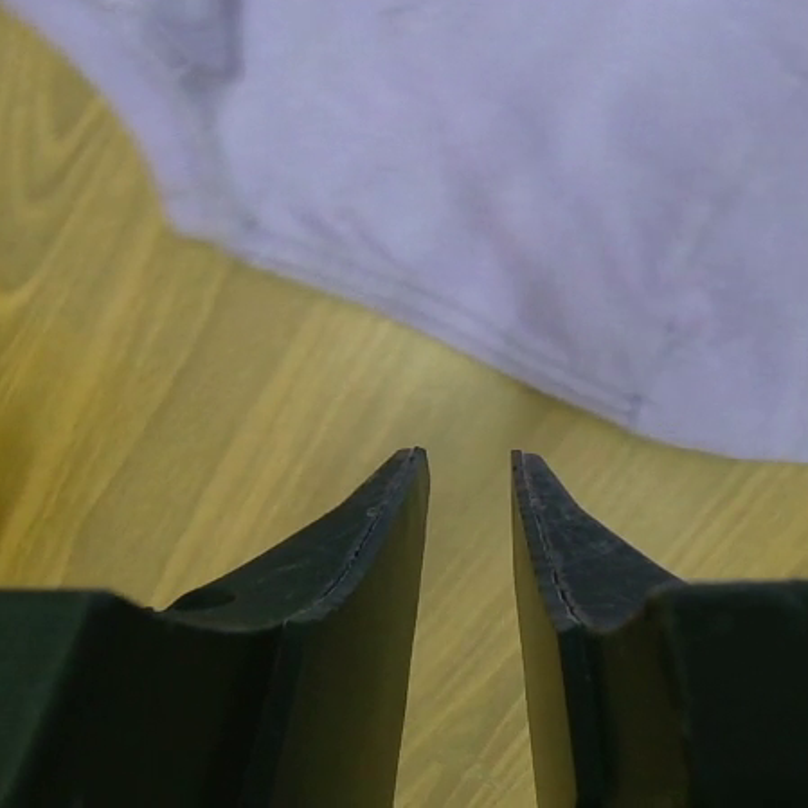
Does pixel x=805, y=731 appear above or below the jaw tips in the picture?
Below
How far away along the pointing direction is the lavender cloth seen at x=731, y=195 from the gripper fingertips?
2.9 in
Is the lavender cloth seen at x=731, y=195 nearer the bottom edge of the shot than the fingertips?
No
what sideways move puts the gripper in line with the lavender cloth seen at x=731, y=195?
Right by 2.7 in
